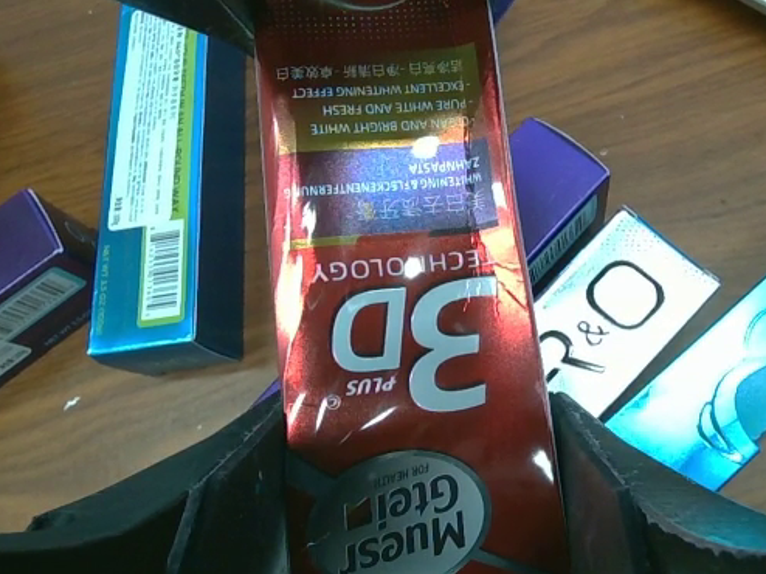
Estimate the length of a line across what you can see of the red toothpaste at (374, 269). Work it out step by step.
Physical size: about 5.2 cm
Edge pixels: (273, 276), (524, 260)
Apparent size = sqrt((524 - 273)^2 + (276 - 260)^2) = 252 px
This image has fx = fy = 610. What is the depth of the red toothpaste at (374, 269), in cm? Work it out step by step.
Depth = focal length * physical size / apparent size = 610 * 5.2 / 252 = 12.6 cm
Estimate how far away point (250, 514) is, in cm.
10.8
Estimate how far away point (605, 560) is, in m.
0.10
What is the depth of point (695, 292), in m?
0.22
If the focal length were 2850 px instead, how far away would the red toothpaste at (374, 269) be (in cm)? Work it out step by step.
Depth = focal length * physical size / apparent size = 2850 * 5.2 / 252 = 58.8 cm
